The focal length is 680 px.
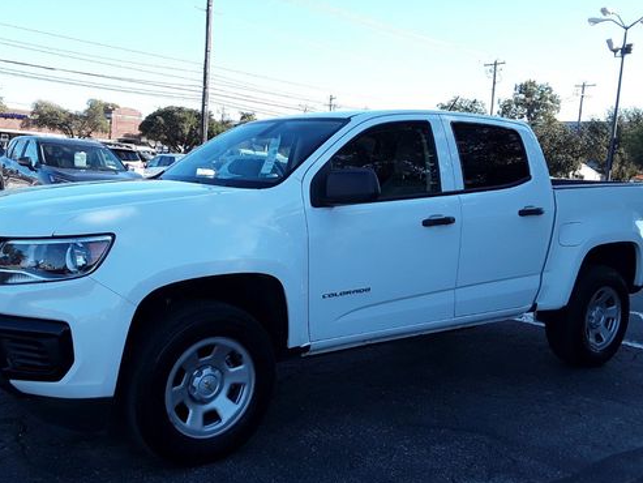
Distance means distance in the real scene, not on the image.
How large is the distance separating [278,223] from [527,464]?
196cm

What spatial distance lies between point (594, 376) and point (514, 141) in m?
2.06

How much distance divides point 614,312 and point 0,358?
4885 mm

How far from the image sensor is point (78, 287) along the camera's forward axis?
305cm

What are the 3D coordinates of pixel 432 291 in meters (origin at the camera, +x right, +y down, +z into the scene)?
(0.71, 0.33, 4.44)

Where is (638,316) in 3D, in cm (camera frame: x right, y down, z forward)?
(379, 90, 834)

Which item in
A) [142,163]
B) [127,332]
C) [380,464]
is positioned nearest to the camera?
[127,332]

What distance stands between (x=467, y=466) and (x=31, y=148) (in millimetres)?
10898

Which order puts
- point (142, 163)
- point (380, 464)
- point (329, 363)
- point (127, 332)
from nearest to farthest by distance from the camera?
point (127, 332), point (380, 464), point (329, 363), point (142, 163)

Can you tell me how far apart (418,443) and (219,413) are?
4.11 feet

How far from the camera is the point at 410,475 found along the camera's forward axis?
365 cm

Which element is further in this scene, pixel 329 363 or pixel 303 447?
pixel 329 363

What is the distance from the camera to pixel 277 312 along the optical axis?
3792mm

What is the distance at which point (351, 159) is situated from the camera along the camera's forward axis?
13.8 feet

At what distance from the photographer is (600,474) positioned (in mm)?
3809

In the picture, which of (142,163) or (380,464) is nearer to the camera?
(380,464)

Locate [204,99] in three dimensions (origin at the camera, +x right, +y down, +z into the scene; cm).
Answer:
(-558, -671, 3226)

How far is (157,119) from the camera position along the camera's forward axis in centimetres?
7717

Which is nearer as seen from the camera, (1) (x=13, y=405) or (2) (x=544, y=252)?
(1) (x=13, y=405)

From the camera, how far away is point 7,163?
13153 millimetres

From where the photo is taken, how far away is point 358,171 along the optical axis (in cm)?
380

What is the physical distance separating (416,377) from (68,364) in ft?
9.99

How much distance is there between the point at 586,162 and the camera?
63.4m
